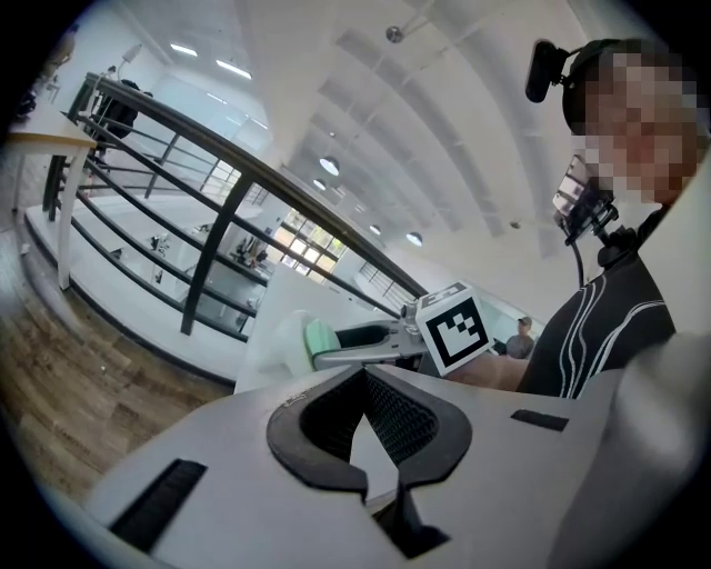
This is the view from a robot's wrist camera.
Input: Straight-line distance, the point at [320, 333] to the surface at [421, 155] in feet? Just the number.
Output: 14.8
Input: Give me the depth of the surface at [421, 155]. [feet] Just the number.
Output: 10.4
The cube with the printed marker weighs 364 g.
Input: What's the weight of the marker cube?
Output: The marker cube weighs 364 g.
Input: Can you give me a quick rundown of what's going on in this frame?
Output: A person wearing head-mounted gear stands beside a railing on an upper level, with a hand-held gripper device that has a black-and-white marker cube on it. Another gripper's dark textured jaws fill the foreground. Behind the railing is a bright, open interior with hanging lamps and large windows.
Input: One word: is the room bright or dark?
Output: Bright
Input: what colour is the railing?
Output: Dark grey or black
